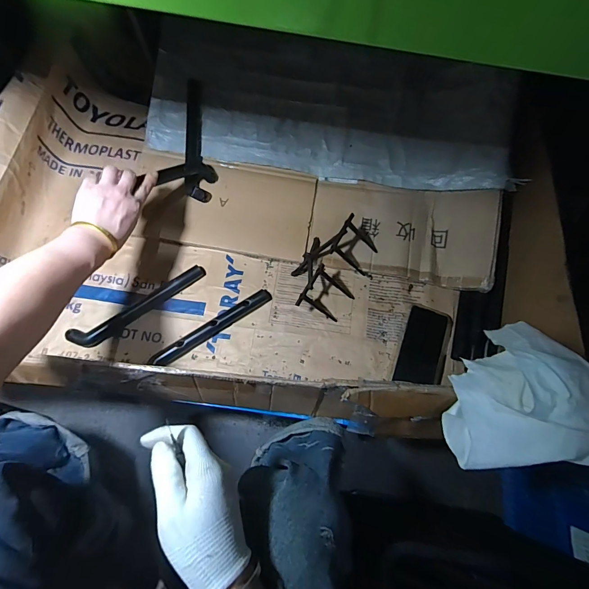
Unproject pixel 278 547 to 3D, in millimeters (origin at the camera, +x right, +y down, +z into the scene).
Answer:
(-15, 231, 320)

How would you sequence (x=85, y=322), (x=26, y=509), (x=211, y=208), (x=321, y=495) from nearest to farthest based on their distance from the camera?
(x=321, y=495)
(x=26, y=509)
(x=85, y=322)
(x=211, y=208)

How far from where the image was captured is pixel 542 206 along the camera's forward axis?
0.59 metres

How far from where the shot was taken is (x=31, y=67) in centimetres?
58.6

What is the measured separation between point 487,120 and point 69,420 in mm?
1022

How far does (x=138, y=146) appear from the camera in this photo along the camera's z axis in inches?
27.91

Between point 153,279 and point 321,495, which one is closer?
point 321,495

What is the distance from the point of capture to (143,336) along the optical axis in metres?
0.61

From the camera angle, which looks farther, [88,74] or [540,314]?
[88,74]

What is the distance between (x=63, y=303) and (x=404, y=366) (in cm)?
50.3

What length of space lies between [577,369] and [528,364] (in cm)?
6.5

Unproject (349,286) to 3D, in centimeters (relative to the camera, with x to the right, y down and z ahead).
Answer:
(10.3, -1.5, 66.0)

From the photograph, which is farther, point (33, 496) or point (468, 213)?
point (468, 213)

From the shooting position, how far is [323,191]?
0.70 m

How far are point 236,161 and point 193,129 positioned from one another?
0.335ft

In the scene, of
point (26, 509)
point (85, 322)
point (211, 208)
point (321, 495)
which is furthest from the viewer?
point (211, 208)

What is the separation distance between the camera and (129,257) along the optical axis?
649mm

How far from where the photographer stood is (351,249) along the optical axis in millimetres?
667

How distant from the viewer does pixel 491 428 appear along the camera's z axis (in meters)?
0.43

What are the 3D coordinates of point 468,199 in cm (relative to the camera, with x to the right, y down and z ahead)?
(31.6, -17.4, 63.9)

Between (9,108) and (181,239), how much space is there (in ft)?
1.09

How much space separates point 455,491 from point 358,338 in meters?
0.42

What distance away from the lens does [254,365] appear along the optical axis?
1.977ft
